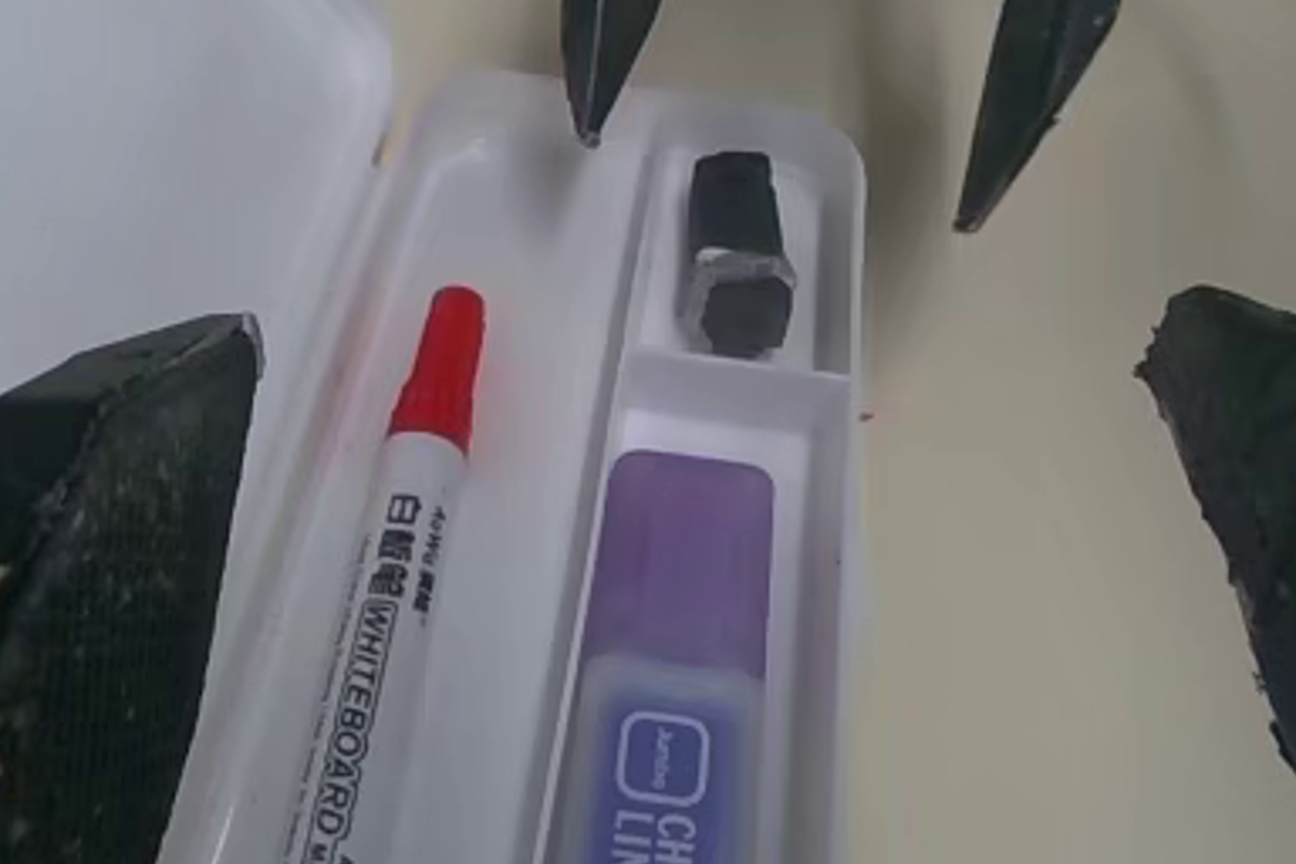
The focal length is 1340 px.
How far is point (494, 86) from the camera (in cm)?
27.6
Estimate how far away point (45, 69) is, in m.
0.191
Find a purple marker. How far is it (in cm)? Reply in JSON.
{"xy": [656, 811], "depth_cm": 17.2}
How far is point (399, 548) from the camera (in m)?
0.199
